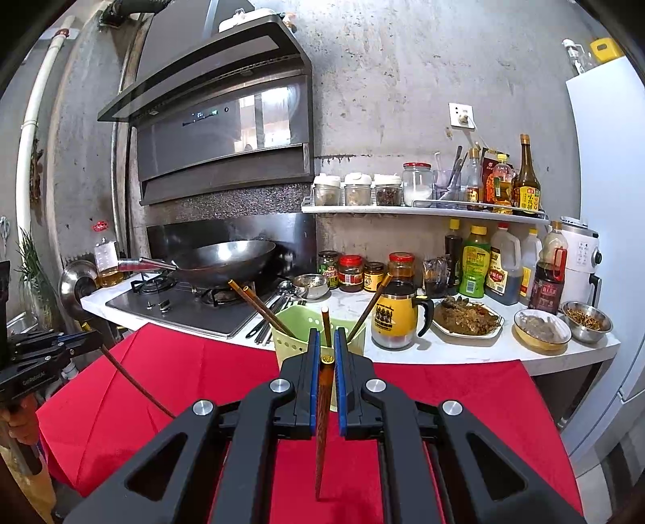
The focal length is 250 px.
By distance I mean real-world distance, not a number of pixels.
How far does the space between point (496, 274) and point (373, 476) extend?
2.333 feet

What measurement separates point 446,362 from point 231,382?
42.9cm

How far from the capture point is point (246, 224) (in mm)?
913

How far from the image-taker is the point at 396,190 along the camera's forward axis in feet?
2.206

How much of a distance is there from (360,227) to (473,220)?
15.32 inches

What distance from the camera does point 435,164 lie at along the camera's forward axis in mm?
622

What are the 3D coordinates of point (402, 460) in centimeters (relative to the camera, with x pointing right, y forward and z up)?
(1.8, 4.4, -4.3)

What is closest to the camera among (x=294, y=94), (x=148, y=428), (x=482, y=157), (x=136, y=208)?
(x=148, y=428)

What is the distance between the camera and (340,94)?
0.681 m

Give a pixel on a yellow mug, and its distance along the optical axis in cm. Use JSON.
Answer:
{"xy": [393, 321], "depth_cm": 48.2}

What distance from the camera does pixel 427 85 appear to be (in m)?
0.599

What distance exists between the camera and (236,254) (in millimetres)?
864

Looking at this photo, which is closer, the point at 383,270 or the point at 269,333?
the point at 269,333

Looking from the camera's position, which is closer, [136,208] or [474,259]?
[474,259]

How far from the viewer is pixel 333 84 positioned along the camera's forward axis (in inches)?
26.42

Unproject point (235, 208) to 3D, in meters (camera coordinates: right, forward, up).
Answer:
(-0.351, 0.905, 0.265)

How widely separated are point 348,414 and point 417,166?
0.708 m

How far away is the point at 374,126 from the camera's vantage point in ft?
2.294
